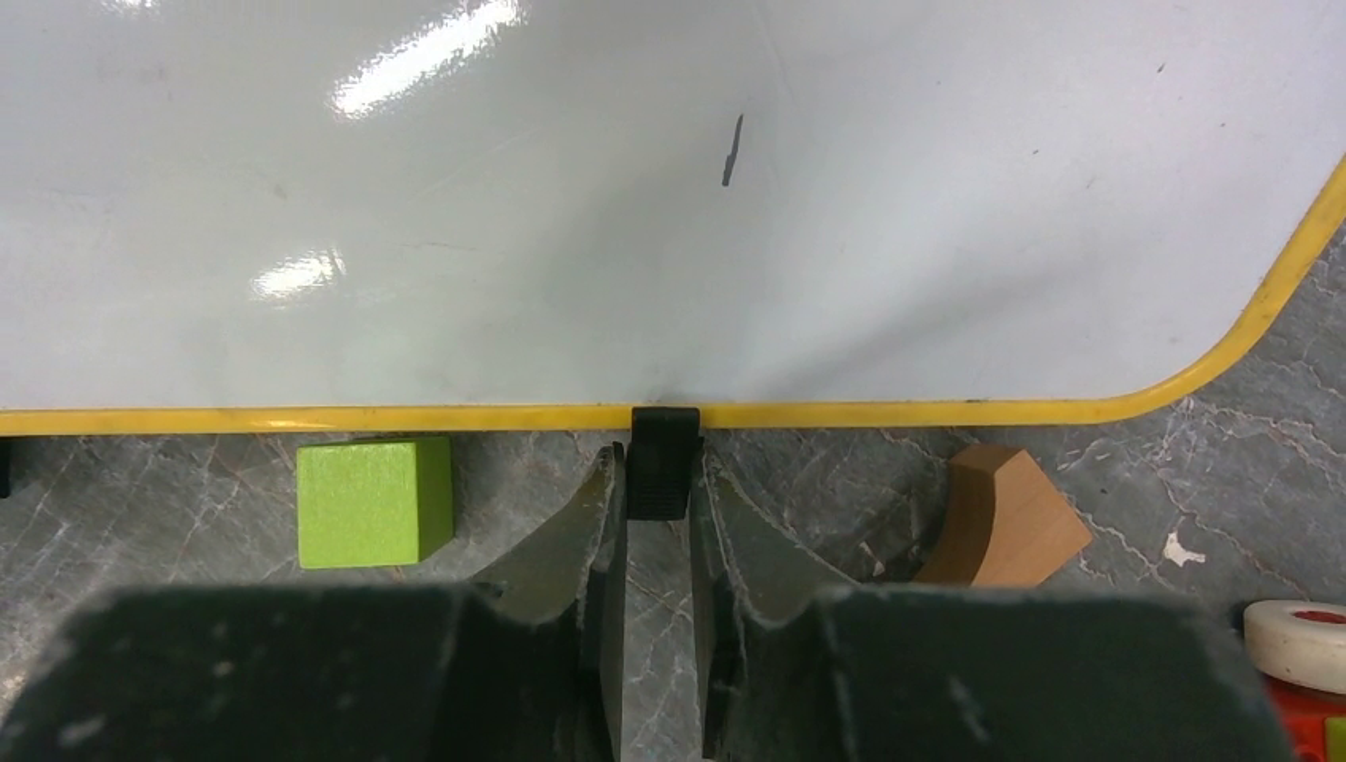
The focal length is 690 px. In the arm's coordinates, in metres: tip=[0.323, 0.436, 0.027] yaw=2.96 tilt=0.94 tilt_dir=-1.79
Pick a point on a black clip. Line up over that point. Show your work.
Black clip: pixel (665, 427)
Where the gripper would land: (662, 460)
Gap right in the image ~ 0.001 m
Gap up in the image ~ 0.007 m
Image right, in the arm's axes = (cos(yaw), sin(yaw)) = (cos(2.96), sin(2.96)) = (-0.984, 0.181)
Image up, in the arm's axes = (-sin(yaw), cos(yaw)) = (-0.181, -0.984)
Move = gap right * image right + gap up * image up = 0.001 * (-0.984, 0.181) + 0.007 * (-0.181, -0.984) = (-0.002, -0.007) m
Goal = tip + move = (0.323, 0.436) + (-0.002, -0.007) = (0.321, 0.429) m
Distance to move = sqrt((-0.002)**2 + (-0.007)**2) = 0.007 m
Lined up to begin with (within 0.02 m)? 0.007 < 0.02, so yes
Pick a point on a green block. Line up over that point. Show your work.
Green block: pixel (376, 483)
Where the gripper would land: (662, 460)
Gap right in the image ~ -0.058 m
Gap up in the image ~ -0.005 m
Image right, in the arm's axes = (cos(yaw), sin(yaw)) = (cos(2.96), sin(2.96)) = (-0.984, 0.181)
Image up, in the arm's axes = (-sin(yaw), cos(yaw)) = (-0.181, -0.984)
Move = gap right * image right + gap up * image up = -0.058 * (-0.984, 0.181) + (-0.005) * (-0.181, -0.984) = (0.058, -0.006) m
Goal = tip + move = (0.323, 0.436) + (0.058, -0.006) = (0.381, 0.430) m
Distance to move = sqrt(0.058**2 + (-0.006)**2) = 0.058 m
Lined up to begin with (within 0.02 m)? 0.058 >= 0.02, so no
